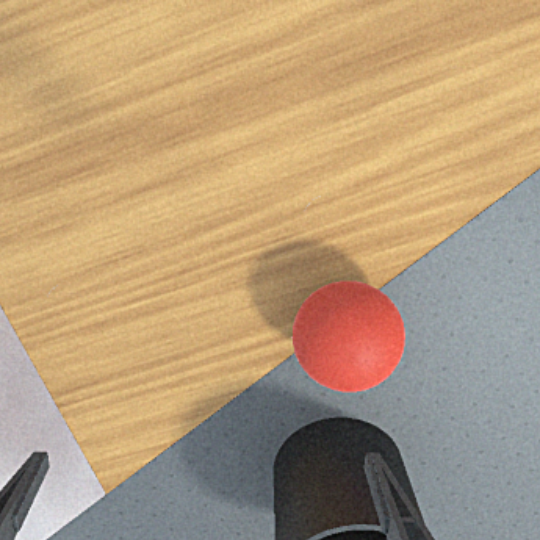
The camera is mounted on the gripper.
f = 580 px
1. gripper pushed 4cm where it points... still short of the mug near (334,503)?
yes
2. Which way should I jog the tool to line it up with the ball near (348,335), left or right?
right
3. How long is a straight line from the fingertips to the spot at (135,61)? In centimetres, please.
about 19.7cm
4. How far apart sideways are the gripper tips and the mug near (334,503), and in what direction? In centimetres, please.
right: 5.5cm
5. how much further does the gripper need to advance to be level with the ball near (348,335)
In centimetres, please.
about 10.4cm
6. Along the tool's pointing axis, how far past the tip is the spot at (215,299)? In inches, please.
about 6.3in
